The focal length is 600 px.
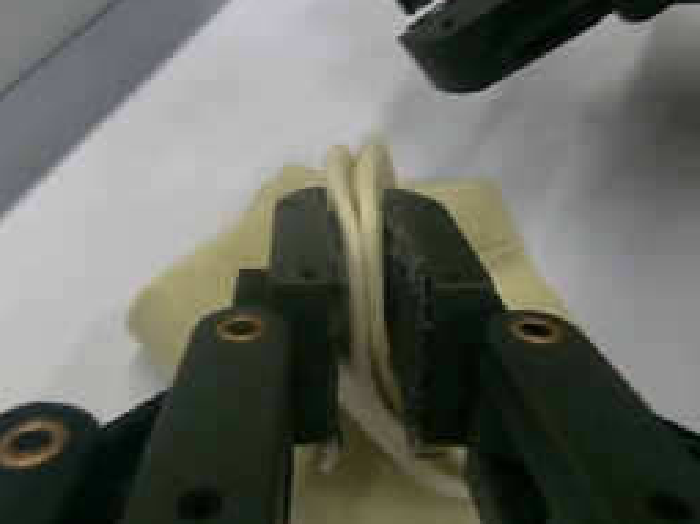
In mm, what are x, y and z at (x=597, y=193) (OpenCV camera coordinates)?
(75, -21, 186)

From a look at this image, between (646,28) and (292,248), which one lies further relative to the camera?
(646,28)

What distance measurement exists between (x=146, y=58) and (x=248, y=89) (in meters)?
0.034

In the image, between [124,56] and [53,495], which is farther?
[124,56]

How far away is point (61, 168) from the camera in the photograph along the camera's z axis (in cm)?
16.1

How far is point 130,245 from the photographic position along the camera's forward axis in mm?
153

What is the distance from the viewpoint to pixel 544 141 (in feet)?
0.631

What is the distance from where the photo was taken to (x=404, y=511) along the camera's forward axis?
0.340ft

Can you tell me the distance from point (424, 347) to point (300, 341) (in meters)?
0.016

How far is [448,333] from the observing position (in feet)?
0.256

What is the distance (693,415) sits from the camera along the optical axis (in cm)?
15.7

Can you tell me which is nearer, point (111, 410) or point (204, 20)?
point (111, 410)

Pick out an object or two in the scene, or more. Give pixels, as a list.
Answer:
- yellow sock [481, 237]

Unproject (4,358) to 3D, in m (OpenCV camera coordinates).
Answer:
(-0.081, 0.023, 0.135)

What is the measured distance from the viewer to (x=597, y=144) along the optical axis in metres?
0.195

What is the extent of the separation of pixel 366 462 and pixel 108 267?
8.5 cm

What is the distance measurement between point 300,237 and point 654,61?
7.25 inches

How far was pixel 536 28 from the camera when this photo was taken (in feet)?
0.432
